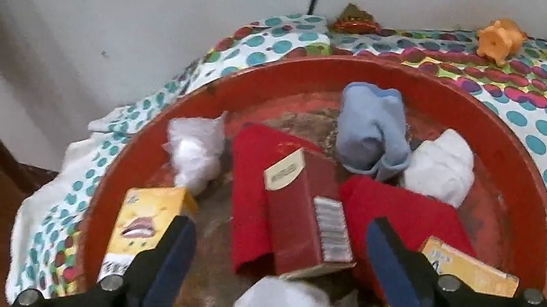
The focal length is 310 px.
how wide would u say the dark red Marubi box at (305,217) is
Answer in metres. about 0.037 m
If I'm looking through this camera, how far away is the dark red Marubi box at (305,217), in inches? about 5.6 in
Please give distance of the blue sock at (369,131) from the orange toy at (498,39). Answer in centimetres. about 25.0 cm
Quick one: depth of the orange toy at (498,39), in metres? about 0.290 m
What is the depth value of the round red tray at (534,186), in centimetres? about 15.1 cm
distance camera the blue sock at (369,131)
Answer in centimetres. about 19.2 cm
